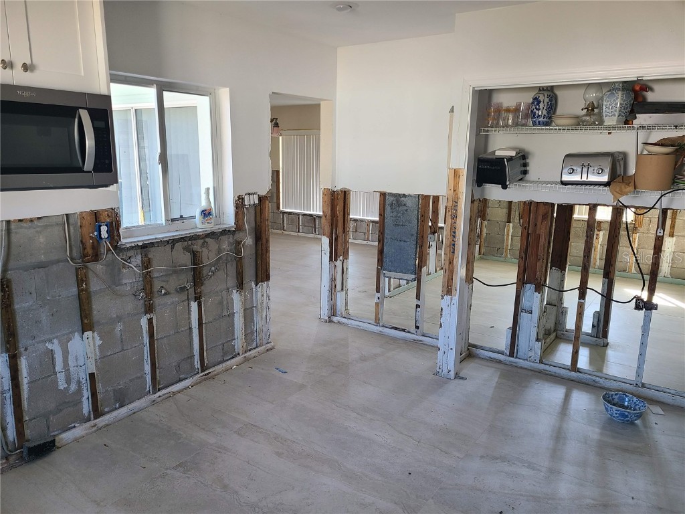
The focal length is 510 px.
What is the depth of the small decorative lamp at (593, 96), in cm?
322.1
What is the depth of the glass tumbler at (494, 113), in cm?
355.5
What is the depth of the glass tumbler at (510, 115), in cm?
348.2
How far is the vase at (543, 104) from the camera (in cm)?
337.8
